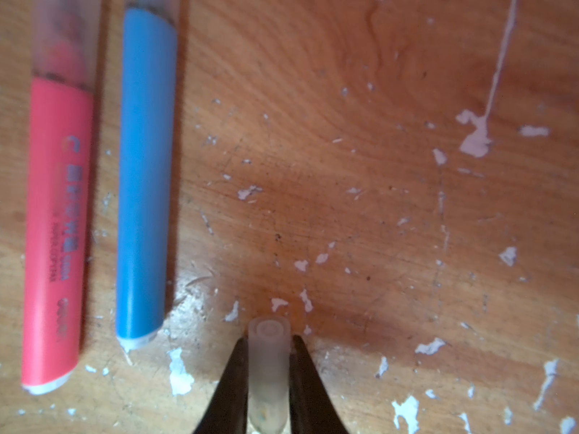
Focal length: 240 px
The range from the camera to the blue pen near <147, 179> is 7.4 cm.
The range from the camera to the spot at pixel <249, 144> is 8.5 cm.
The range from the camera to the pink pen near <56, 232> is 7.4 cm.
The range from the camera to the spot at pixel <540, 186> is 9.8 cm.
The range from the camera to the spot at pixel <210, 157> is 8.4 cm.
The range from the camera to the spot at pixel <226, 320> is 9.5 cm.
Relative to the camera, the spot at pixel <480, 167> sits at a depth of 9.5 cm.
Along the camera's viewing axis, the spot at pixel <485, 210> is 9.8 cm out.
